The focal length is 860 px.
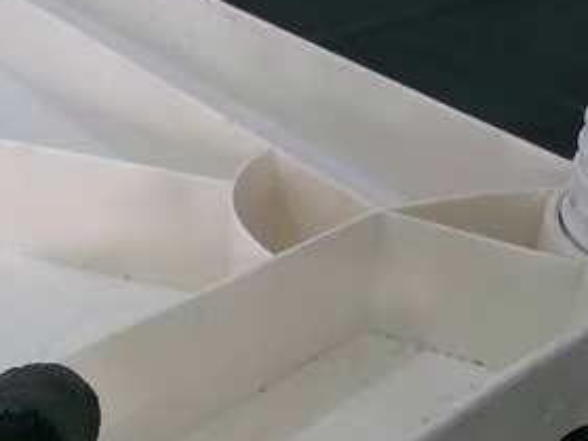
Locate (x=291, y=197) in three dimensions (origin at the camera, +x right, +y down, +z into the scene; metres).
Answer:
(-0.001, -0.006, 0.244)

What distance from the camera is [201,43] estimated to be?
0.351 m

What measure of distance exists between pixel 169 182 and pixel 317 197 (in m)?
0.040

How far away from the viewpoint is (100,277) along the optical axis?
247 mm

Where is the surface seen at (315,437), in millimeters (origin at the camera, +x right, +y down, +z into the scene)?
(5, 51, 201)

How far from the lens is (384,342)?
229mm

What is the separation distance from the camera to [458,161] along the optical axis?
26.9 centimetres

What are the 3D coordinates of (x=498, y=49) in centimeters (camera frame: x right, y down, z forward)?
(11.1, -9.2, 47.6)

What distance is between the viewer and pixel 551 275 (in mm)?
212

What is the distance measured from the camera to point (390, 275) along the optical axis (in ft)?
0.741

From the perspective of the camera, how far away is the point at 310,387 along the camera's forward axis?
0.213 meters

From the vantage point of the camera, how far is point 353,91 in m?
0.296

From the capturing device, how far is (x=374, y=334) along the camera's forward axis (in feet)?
0.760
